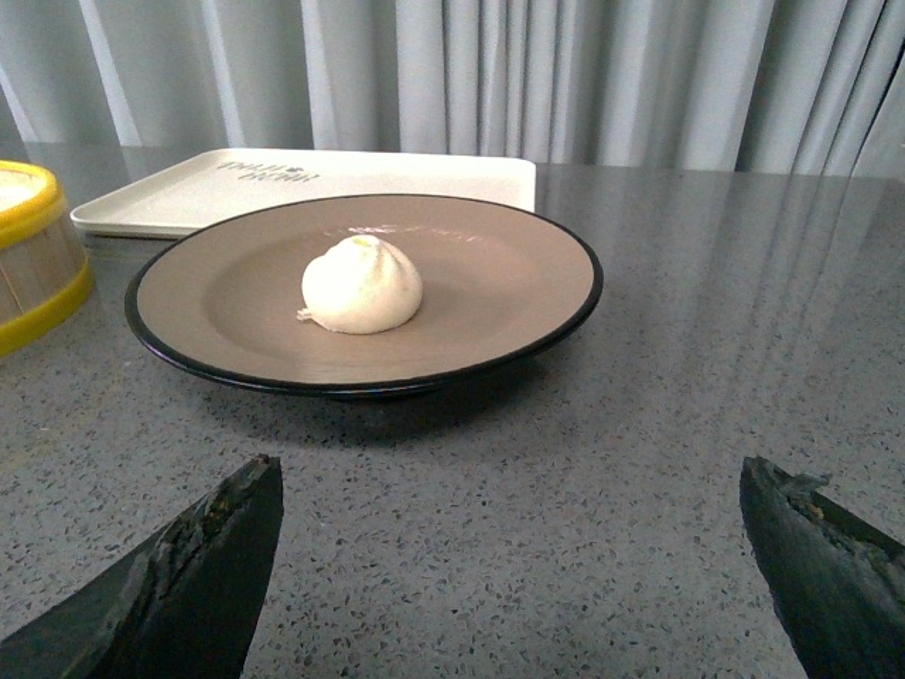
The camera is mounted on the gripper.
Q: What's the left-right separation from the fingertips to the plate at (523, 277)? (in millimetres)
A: Right 29 millimetres.
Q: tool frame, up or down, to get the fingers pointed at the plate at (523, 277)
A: Down.
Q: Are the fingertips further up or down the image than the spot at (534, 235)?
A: Down.
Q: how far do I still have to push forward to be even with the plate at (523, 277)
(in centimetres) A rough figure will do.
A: Approximately 20 centimetres.
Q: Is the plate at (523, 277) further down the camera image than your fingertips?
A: No.
